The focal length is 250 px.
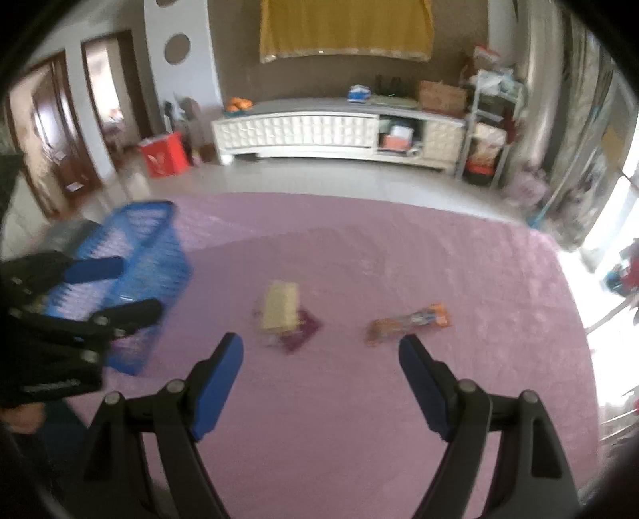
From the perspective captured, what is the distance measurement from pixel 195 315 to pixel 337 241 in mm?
251

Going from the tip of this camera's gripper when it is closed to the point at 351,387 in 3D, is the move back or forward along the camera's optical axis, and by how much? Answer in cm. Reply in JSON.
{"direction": "forward", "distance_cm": 12.1}

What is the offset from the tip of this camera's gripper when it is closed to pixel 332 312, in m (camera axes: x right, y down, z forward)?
(0.015, 0.018, 0.186)

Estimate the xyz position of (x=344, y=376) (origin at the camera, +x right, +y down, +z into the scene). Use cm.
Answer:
(2.8, 12.0, 25.9)

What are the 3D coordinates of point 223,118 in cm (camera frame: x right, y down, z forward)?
(-66.9, -105.6, 135.9)

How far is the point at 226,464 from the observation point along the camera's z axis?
189 millimetres

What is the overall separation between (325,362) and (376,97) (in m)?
1.512

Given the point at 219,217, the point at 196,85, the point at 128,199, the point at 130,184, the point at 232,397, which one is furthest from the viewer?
the point at 130,184

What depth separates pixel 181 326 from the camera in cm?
30.6

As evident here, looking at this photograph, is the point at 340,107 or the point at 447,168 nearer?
the point at 340,107

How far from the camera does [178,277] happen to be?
331 millimetres

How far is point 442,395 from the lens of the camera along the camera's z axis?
0.067 metres

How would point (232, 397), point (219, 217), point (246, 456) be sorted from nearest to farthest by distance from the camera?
point (246, 456) < point (232, 397) < point (219, 217)

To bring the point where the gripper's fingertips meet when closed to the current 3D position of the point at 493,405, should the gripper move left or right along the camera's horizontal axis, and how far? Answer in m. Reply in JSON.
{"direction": "right", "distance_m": 0.060}

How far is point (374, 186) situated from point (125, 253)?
1.255m

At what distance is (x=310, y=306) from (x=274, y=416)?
15.0cm

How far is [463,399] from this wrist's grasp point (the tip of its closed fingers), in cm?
8.1

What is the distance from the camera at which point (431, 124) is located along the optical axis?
1.177 meters

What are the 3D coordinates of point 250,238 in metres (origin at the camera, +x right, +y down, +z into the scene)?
(-0.123, -0.056, 0.414)

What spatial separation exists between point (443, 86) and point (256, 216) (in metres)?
1.418

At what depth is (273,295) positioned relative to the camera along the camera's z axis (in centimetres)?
32.3

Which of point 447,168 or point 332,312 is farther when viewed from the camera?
point 447,168

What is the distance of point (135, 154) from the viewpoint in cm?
240.8

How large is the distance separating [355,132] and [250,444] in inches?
61.36

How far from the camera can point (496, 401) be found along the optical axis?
61 millimetres

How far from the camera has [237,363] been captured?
0.331 ft

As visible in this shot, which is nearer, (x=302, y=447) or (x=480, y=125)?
(x=302, y=447)
